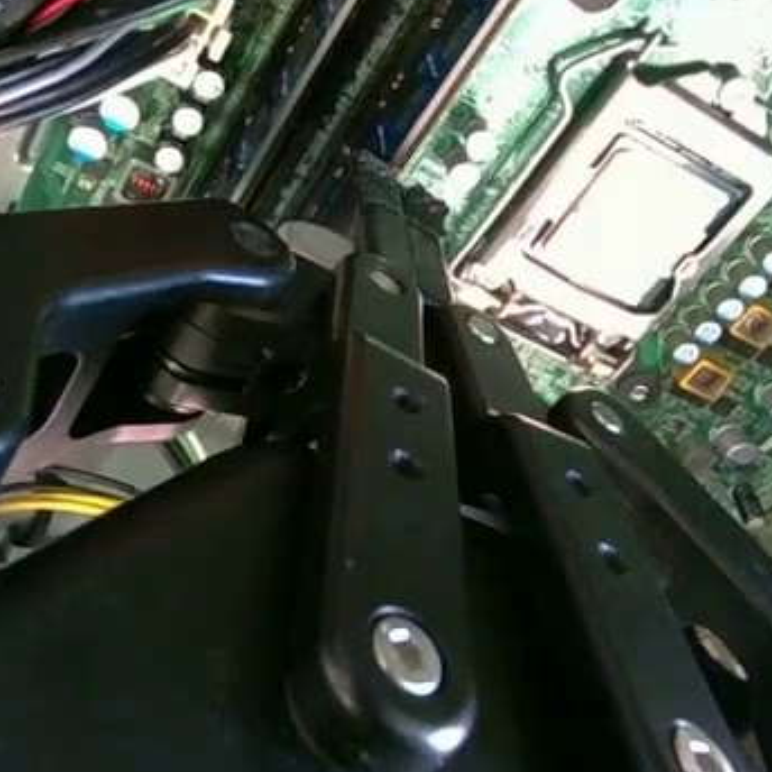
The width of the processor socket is 7 centimetres.
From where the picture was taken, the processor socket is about 19 centimetres away.
